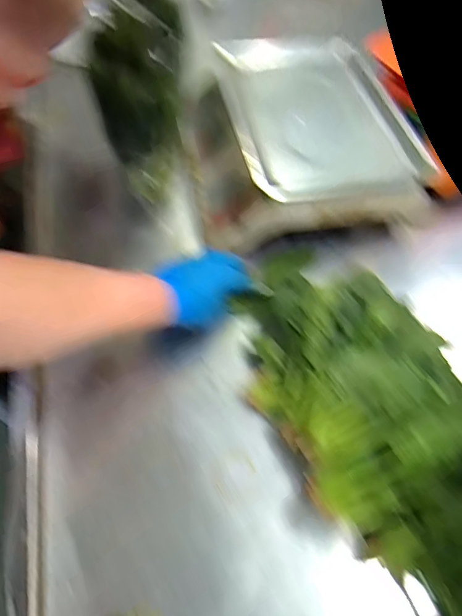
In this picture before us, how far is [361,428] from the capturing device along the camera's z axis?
0.42 meters

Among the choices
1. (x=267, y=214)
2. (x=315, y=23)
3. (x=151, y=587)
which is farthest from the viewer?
(x=315, y=23)

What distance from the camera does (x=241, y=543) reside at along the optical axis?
0.43m

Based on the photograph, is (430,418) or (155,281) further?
(155,281)

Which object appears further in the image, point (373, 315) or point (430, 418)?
point (373, 315)

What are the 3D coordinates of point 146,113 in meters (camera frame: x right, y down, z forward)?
(-0.108, -0.249, 0.540)

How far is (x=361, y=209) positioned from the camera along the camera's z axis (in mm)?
564

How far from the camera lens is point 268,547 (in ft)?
1.40

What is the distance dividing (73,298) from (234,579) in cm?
31.4

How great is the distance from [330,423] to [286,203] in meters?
0.27

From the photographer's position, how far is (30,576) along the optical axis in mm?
381

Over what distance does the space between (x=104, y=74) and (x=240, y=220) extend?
0.820 ft

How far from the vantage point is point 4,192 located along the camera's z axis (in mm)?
520

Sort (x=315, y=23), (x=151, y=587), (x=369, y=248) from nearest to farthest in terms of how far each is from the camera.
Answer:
(x=151, y=587), (x=369, y=248), (x=315, y=23)

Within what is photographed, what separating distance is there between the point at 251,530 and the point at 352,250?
0.41 m

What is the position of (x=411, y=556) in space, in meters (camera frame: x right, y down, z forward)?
(0.168, 0.231, 0.392)

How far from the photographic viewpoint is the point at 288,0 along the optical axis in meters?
1.15

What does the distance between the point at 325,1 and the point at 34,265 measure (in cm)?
125.9

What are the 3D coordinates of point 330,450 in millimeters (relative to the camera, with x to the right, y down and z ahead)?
(99, 142, 421)

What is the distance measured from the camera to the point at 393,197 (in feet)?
1.83

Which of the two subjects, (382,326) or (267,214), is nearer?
(382,326)

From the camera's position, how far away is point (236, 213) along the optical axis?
1.877 ft

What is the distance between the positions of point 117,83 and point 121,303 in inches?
12.40
